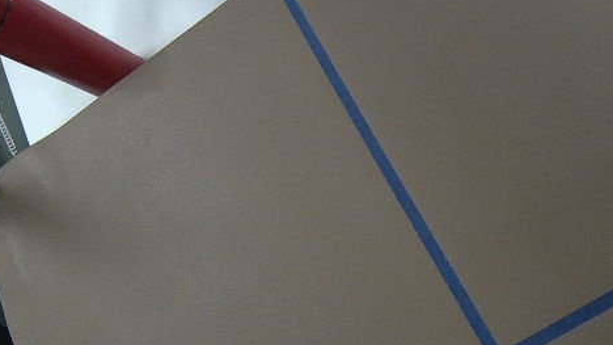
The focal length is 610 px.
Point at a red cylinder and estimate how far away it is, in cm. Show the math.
Location: (3, 19)
Edges: (18, 61), (49, 7)
Size in pixels = √((49 − 18)² + (61 − 7)²) = 62 px
Actual size ≈ 5.8 cm
Depth = focal length × actual size ÷ size in pixels = 610 × 5.8 ÷ 62 = 57.1 cm
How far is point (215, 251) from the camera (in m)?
0.534
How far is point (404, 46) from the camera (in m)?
0.511
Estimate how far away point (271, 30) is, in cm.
55.7
